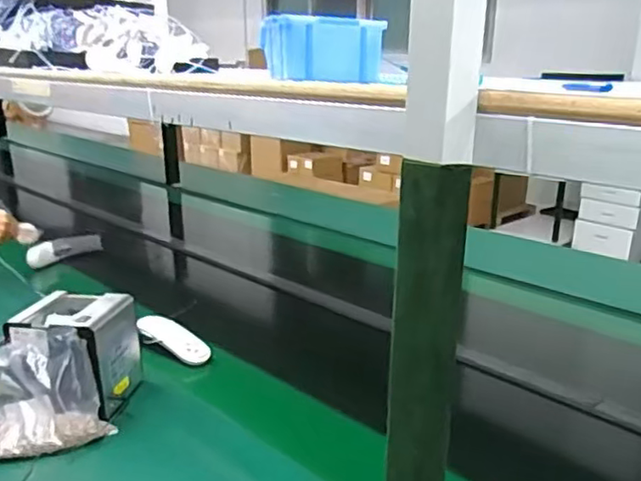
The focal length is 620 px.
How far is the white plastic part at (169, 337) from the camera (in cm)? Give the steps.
Opposite edges: (137, 320), (211, 359)
True size: about 14.4 cm
Size in the image = sqrt((211 - 137)^2 + (359 - 320)^2) = 84 px
Depth = focal length * true size / size in the image = 620 * 14.4 / 84 = 106.3 cm
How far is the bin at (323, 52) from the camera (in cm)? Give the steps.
Opposite edges: (260, 45), (382, 51)
True size: about 14.5 cm
Size in the image = sqrt((382 - 260)^2 + (51 - 45)^2) = 122 px
Depth = focal length * true size / size in the image = 620 * 14.5 / 122 = 73.7 cm
